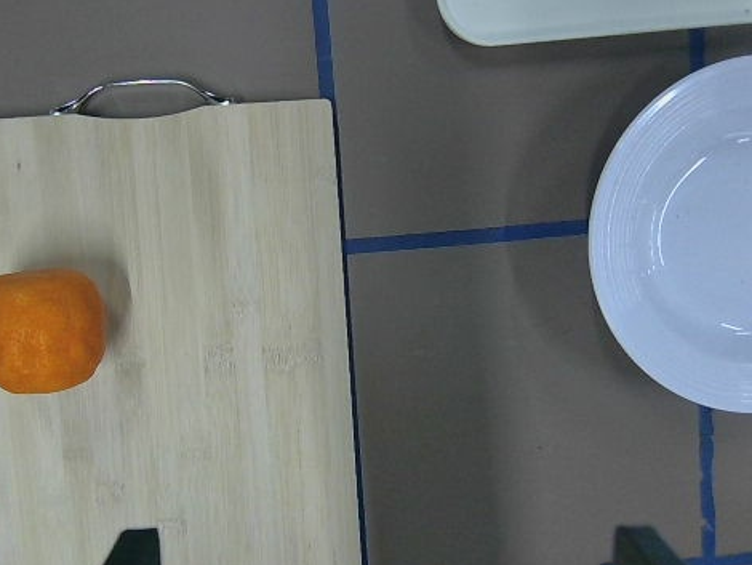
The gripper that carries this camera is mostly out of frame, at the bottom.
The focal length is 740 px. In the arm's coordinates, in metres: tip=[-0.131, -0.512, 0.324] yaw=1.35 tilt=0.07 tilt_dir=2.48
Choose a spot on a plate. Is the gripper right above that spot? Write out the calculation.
Plate: pixel (711, 205)
Where the gripper would land: (332, 343)
Error right in the picture: about 0.251 m
Error up in the picture: about 0.084 m
Picture right, in the arm's axes = (cos(yaw), sin(yaw)) = (cos(1.35), sin(1.35)) = (0.219, 0.976)
Picture up, in the arm's axes = (-sin(yaw), cos(yaw)) = (-0.976, 0.219)
Move = error right * picture right + error up * picture up = 0.251 * (0.219, 0.976) + 0.084 * (-0.976, 0.219) = (-0.027, 0.263) m
Goal = tip + move = (-0.131, -0.512) + (-0.027, 0.263) = (-0.158, -0.249) m
Length of the move = sqrt((-0.027)^2 + 0.263^2) = 0.264 m
Lined up (within 0.02 m)? 0.264 >= 0.02, so no
